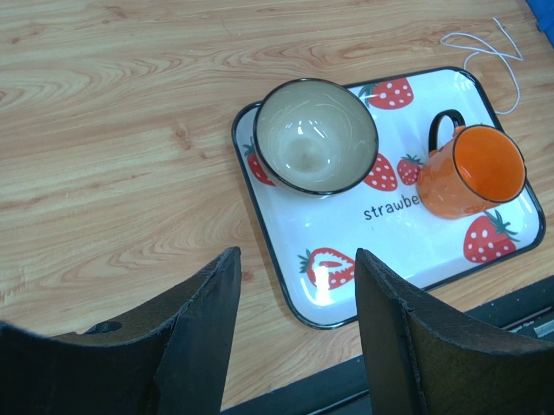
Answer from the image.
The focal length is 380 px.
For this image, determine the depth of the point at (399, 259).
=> approximately 42 centimetres
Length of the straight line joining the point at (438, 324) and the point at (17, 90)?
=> approximately 48 centimetres
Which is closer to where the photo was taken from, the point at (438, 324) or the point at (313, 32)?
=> the point at (438, 324)
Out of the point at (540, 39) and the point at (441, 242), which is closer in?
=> the point at (441, 242)
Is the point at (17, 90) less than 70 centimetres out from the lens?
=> yes
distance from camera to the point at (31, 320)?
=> approximately 35 centimetres
